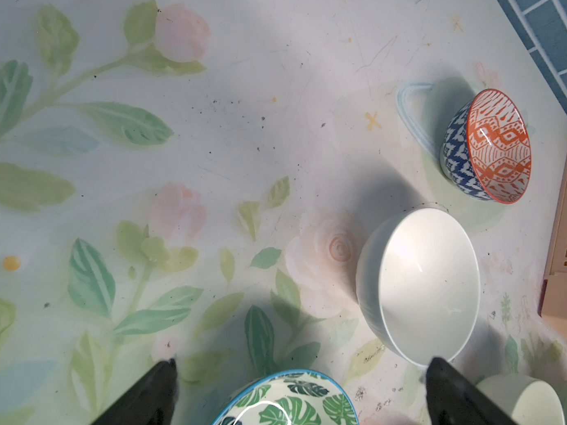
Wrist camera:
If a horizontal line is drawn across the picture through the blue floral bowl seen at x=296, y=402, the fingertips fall above it.
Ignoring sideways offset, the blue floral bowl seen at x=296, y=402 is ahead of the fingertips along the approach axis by 6.7 centimetres.
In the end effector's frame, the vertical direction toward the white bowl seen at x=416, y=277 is down.
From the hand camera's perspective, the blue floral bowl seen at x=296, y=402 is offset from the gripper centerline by 13.9 centimetres down.
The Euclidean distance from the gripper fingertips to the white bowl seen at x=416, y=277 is 22.3 centimetres.
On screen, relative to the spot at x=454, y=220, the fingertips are lower.
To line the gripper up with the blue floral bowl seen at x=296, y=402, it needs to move 0.3 centimetres left.
